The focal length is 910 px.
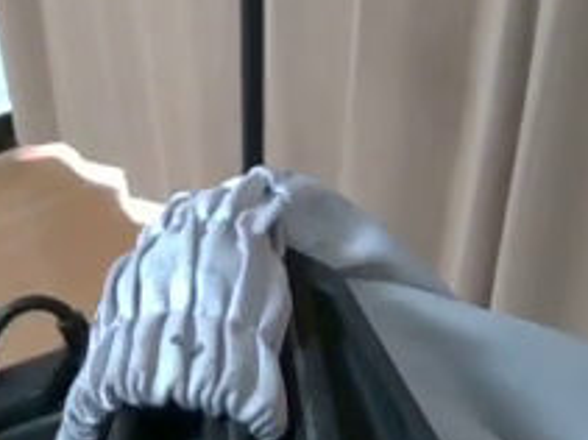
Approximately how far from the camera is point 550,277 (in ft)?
3.239

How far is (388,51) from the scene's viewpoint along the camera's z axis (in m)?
1.015

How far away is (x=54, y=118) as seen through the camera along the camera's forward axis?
1701 millimetres

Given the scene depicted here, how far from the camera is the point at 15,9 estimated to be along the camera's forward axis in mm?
1628

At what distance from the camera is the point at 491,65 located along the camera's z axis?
0.933 meters

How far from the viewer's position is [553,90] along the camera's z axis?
902 mm

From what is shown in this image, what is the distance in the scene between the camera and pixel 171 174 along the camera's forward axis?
1480 mm

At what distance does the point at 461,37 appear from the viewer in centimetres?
93.9
